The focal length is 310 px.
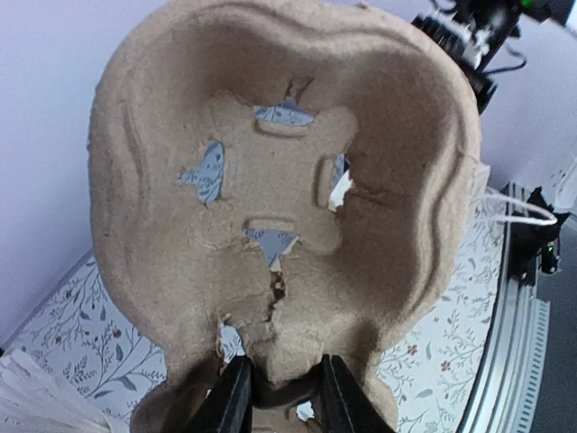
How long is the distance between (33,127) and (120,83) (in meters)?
0.475

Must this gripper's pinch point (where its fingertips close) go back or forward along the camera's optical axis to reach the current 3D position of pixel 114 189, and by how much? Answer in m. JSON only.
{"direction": "back", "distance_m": 0.025}

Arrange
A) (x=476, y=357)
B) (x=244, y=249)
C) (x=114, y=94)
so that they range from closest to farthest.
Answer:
1. (x=114, y=94)
2. (x=244, y=249)
3. (x=476, y=357)

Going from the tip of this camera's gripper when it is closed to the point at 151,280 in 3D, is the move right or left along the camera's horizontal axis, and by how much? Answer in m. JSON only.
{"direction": "left", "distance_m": 0.039}

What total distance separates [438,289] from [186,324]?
0.259ft

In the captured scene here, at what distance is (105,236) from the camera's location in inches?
2.79

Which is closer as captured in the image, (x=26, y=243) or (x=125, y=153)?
(x=125, y=153)

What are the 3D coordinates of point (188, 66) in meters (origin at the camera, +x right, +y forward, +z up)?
(-0.026, 0.073, 0.039)

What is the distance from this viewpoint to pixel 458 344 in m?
0.413

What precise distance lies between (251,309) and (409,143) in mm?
71

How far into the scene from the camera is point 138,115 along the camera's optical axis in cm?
6.6

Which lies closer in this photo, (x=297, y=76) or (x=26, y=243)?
(x=297, y=76)

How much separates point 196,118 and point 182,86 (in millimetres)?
14

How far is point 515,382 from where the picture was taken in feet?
1.155

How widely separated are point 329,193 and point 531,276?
2.027 ft

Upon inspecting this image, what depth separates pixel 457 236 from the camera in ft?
0.269

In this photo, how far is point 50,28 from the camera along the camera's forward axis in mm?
307

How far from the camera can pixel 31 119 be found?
1.143 feet

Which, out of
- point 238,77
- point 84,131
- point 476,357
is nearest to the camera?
point 238,77

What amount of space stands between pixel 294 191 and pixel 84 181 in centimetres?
53.2

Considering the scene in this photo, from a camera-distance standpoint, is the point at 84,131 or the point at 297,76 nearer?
the point at 297,76

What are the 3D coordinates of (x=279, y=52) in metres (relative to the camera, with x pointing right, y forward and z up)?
(-0.002, 0.071, 0.040)

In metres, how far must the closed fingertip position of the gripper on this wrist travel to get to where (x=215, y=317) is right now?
0.029

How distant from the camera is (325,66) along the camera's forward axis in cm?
7.4

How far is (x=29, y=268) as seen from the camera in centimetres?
42.5

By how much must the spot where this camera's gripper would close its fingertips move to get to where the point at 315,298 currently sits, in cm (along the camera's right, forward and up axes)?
(0.9, 0.5, 2.3)

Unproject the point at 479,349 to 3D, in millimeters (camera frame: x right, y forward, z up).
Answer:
(317, 402, -225)
